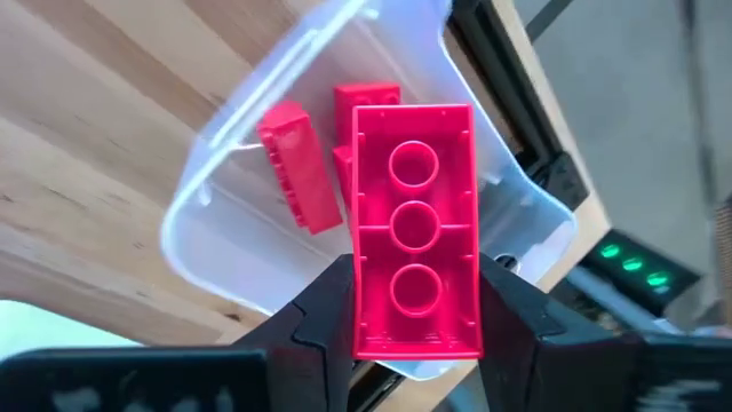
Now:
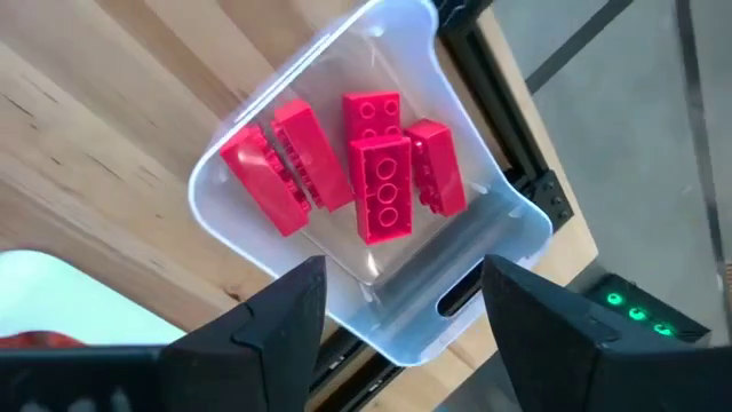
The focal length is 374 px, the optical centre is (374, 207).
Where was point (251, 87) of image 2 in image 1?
[226, 90]
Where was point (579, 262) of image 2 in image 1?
[591, 239]
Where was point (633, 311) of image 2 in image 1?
[627, 263]
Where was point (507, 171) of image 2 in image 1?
[518, 154]
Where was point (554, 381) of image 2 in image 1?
on the gripper
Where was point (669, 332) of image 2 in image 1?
[663, 280]
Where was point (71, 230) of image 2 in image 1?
[38, 271]
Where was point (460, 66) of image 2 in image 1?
[466, 45]
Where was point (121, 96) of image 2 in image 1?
[72, 116]
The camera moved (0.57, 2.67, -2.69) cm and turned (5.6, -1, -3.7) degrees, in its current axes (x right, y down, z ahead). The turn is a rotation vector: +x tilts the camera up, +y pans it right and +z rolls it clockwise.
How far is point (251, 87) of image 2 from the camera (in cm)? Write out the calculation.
Same point in image 1: (226, 90)
Lens distortion: small
With the camera's turn undone = (226, 90) rotated by (-5.6, 1, 3.7) degrees = (244, 121)
Shift in y = 121 - 87 = 34 px
Pixels from centre = 121 - 207 = -86 px
Depth = (focal length · move down - pixels from centre · move ahead) / shift = (374 · 2.67 - (-86) · (-2.69)) / 34 = (998.58 - 231.34) / 34 = 767.24 / 34 = 22.6 cm
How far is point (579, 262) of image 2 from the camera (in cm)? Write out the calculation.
Same point in image 1: (591, 239)
Lens distortion: small
With the camera's turn undone = (591, 239) rotated by (-5.6, 1, 3.7) degrees = (599, 291)
Shift in y = 291 - 262 = 29 px
Pixels from centre = 291 - 207 = 84 px
Depth = (focal length · move down - pixels from centre · move ahead) / shift = (374 · 2.67 - 84 · (-2.69)) / 29 = (998.58 - (-225.96)) / 29 = 1224.54 / 29 = 42.2 cm
